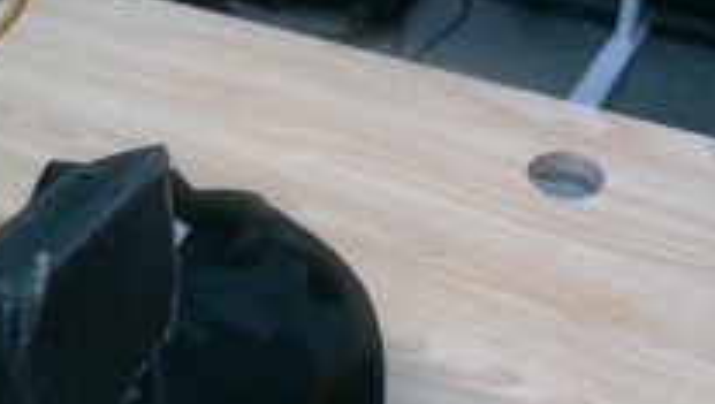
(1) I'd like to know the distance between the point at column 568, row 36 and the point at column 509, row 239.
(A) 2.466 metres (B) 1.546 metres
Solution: (B)
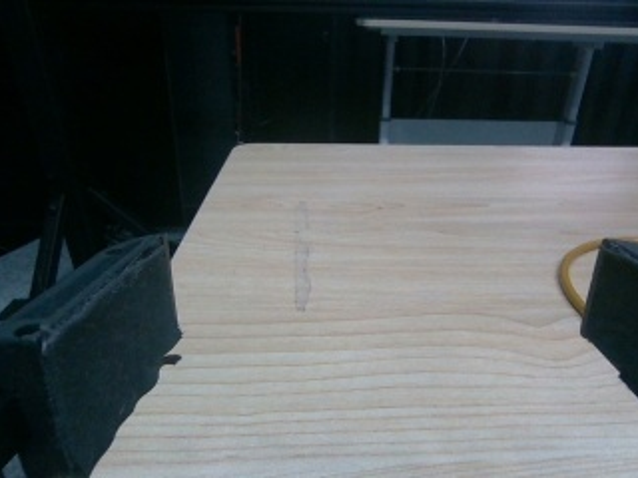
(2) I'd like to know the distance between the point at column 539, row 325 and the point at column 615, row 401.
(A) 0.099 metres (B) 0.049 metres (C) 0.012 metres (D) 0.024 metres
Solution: (B)
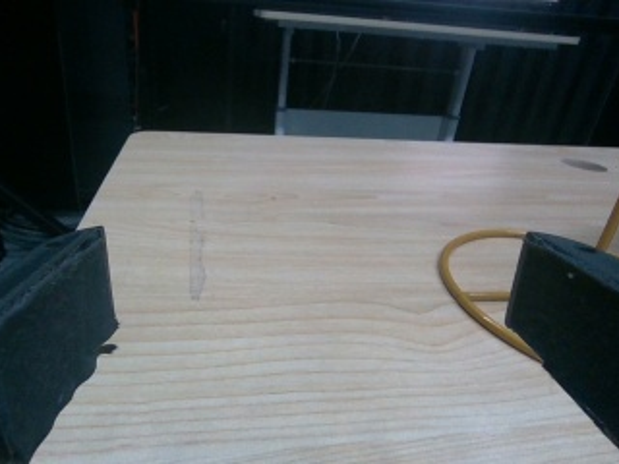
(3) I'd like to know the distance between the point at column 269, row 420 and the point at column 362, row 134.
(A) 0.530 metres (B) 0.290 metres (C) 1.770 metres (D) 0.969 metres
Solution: (C)
